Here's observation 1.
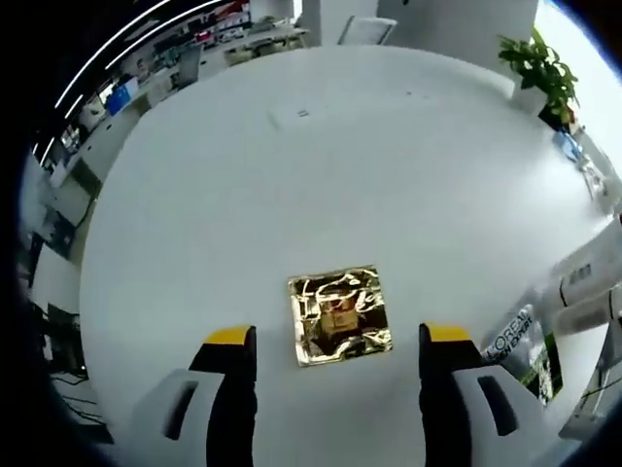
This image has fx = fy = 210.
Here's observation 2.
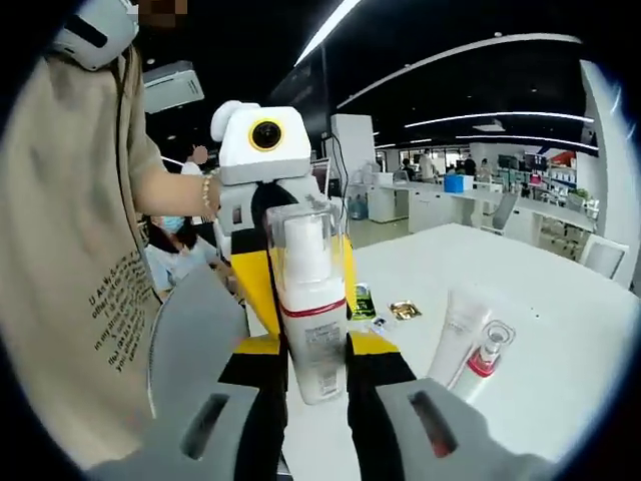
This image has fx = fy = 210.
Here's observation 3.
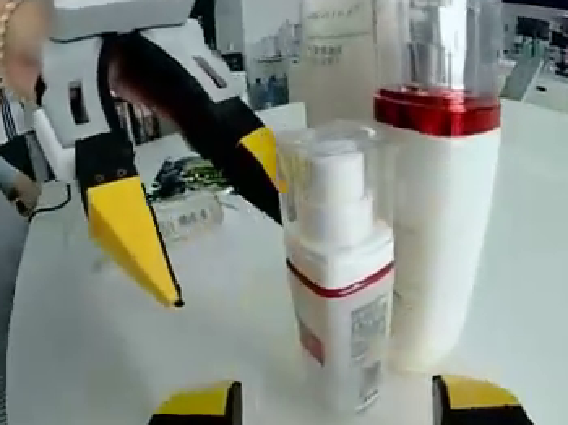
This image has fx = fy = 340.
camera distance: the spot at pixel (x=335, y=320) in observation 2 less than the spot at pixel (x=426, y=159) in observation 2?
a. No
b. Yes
b
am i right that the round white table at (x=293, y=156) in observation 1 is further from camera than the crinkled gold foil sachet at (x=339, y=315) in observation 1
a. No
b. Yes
b
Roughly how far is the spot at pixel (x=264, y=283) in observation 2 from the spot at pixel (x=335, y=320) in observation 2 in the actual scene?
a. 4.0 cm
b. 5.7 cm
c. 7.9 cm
a
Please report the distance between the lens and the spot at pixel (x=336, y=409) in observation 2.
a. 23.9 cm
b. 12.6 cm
a
